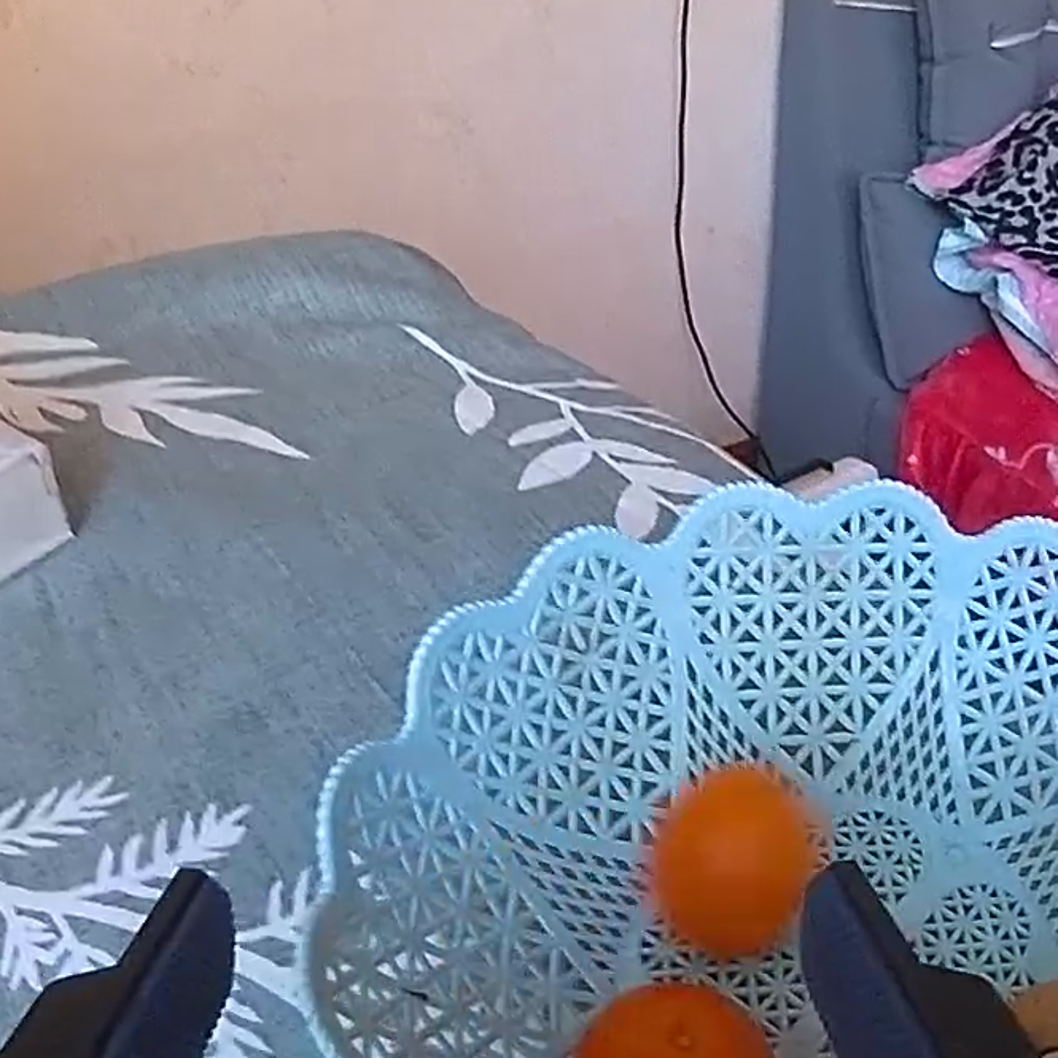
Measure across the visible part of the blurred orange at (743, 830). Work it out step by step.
Actual size ≈ 4.2 cm
Edges: (691, 949), (772, 765)
Size in the image = √((772 − 691)² + (949 − 765)²) = 201 px
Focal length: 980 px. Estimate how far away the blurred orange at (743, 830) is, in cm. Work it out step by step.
Depth = focal length × actual size / size in the image = 980 × 4.2 / 201 = 20.5 cm
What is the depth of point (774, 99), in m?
1.34
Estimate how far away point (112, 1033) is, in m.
0.08
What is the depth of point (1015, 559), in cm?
22.3
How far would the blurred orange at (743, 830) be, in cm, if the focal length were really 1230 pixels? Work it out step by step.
Depth = focal length × actual size / size in the image = 1230 × 4.2 / 201 = 25.7 cm
